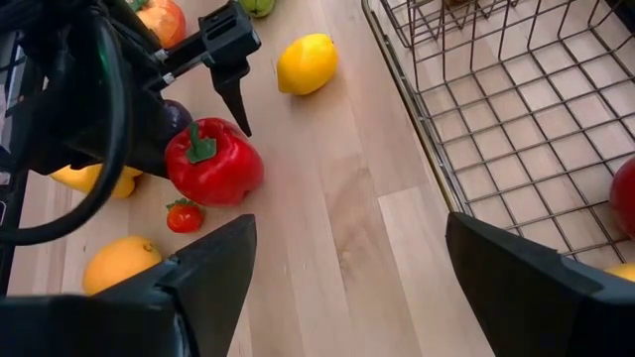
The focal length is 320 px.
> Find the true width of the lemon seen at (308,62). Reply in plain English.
The lemon seen at (308,62) is approximately 6.0cm in width.
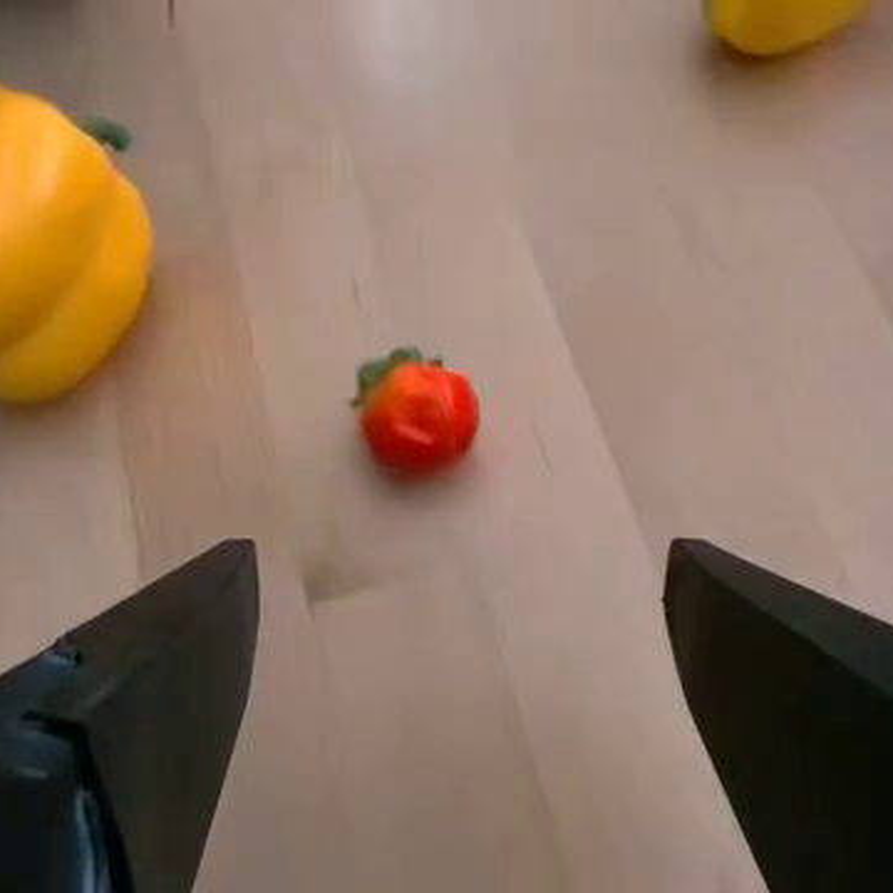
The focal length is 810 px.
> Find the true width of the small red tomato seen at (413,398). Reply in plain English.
The small red tomato seen at (413,398) is approximately 3.1cm in width.
